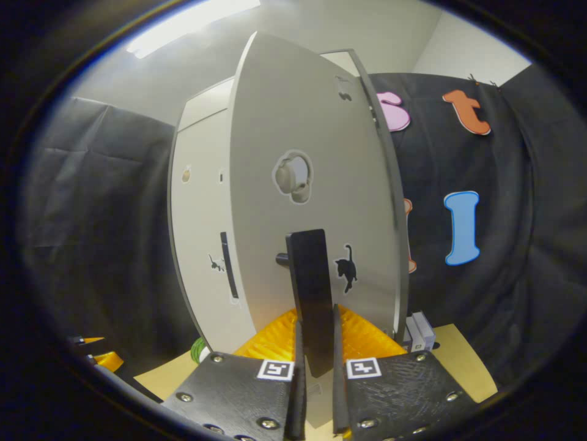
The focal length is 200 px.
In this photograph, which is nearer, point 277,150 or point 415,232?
point 277,150

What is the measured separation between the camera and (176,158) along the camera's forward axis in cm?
23.1

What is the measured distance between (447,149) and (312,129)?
70.9 cm

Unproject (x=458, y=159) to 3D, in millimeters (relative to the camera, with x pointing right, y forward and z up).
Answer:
(642, 534, 287)

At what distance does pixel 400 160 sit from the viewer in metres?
0.626

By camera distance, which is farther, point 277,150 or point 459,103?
point 459,103

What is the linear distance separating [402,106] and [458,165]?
1.204ft

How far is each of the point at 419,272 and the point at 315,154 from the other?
714 mm

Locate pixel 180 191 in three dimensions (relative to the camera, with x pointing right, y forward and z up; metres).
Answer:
(-0.152, 0.226, 0.044)

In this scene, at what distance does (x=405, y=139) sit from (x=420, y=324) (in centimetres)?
74.5

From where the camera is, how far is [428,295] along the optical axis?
0.623 metres

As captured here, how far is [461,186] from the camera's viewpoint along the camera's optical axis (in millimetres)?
542

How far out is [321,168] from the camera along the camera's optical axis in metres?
0.203

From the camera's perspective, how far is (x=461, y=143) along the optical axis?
1.702 feet

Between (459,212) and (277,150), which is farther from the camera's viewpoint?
(459,212)

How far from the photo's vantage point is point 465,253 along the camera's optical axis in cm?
55.1

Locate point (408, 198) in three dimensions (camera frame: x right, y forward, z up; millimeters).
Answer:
(419, 628, 97)

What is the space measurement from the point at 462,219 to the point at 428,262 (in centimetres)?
24.1

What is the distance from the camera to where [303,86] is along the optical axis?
0.653ft

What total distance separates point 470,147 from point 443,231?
0.436 metres

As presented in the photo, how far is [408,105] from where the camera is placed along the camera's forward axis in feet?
1.937
